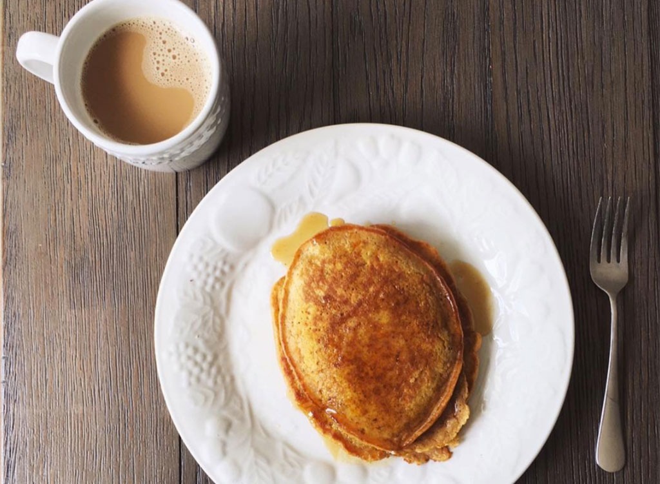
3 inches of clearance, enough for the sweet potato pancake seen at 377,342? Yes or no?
No.
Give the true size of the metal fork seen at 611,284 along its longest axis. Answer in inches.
Approx. 7.1 inches.
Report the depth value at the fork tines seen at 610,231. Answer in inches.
Approx. 24.8 inches.
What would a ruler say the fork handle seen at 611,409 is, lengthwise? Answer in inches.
Approx. 4.5 inches.
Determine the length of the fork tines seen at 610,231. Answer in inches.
Approx. 1.7 inches.
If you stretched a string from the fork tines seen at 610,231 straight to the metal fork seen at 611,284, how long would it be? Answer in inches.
Approx. 1.4 inches.
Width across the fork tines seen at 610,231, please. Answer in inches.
Approx. 0.9 inches.
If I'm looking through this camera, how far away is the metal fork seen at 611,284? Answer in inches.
Approx. 24.4 inches.
